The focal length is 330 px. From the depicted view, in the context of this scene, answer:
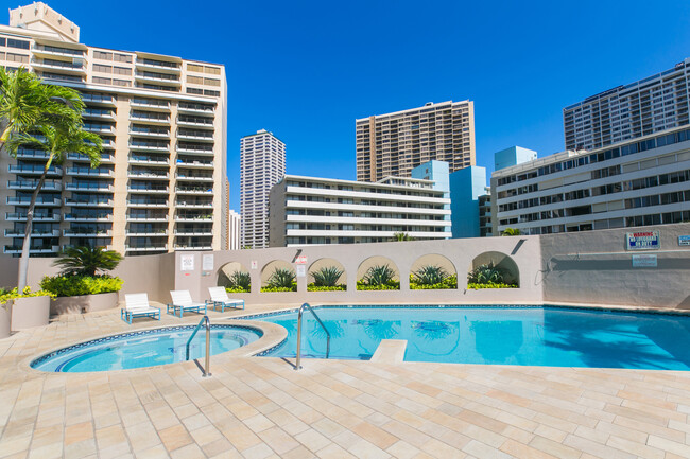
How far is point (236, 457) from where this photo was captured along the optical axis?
3.34m

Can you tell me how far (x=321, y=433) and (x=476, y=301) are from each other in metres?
14.0

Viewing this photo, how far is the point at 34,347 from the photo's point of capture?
8312 millimetres

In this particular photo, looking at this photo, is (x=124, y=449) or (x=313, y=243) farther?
(x=313, y=243)

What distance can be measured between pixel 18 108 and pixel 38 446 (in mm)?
11473

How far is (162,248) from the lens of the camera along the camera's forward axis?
4138cm

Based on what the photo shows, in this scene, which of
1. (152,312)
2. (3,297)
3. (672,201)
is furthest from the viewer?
(672,201)

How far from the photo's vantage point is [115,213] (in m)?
40.1

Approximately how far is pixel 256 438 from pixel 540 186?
188 feet

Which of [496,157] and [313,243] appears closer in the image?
[313,243]

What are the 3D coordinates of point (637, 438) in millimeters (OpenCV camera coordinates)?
(3205, 2292, 3604)

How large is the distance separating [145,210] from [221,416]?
44299mm

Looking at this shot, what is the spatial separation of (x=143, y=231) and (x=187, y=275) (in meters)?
30.5

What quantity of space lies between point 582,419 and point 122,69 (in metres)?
58.0

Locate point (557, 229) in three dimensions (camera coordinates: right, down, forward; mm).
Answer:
(31295, 0, 48344)

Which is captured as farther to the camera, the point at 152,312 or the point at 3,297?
the point at 152,312

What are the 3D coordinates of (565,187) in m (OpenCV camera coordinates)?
(32.05, -6.18, 47.84)

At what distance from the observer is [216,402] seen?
15.3 ft

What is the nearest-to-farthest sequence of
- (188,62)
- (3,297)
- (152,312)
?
(3,297)
(152,312)
(188,62)

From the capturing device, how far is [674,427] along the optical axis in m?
3.82

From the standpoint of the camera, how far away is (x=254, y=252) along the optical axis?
1716 cm

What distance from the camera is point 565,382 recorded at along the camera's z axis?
17.5ft

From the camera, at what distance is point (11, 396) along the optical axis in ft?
16.7
